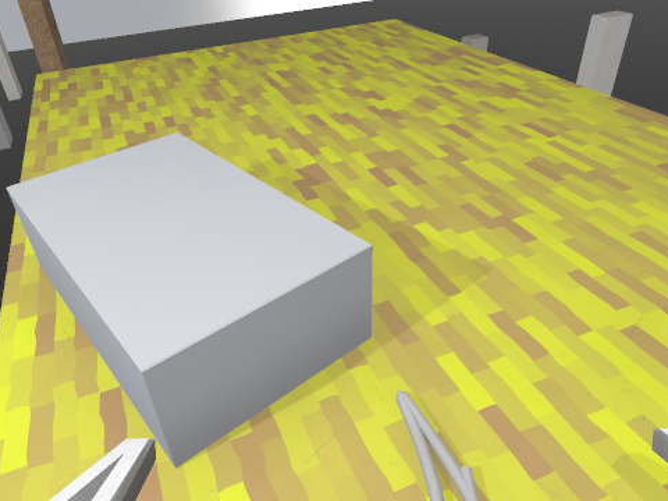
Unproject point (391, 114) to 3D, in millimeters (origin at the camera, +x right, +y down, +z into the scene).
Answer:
(61, -143, 557)

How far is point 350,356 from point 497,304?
3.73 inches

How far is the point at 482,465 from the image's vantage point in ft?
0.737

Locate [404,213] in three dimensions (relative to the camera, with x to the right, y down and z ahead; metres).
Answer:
(0.052, -0.027, 0.393)

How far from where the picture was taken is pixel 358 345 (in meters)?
0.282

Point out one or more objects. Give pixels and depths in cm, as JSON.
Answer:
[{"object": "box", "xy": [196, 283], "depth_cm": 23.1}]

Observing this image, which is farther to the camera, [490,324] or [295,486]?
[490,324]

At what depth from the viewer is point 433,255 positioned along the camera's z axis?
1.144 feet

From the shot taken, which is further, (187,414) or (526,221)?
(526,221)

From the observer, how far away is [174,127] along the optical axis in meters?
0.553

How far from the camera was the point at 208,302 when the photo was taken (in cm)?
22.0

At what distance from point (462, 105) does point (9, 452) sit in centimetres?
50.9

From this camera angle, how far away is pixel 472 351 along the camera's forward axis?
0.912 feet

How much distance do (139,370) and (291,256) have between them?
8.6 cm

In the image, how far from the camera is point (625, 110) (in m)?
0.540

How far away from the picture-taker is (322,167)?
1.512 ft

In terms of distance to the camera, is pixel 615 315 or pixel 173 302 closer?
pixel 173 302

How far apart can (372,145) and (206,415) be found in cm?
33.3
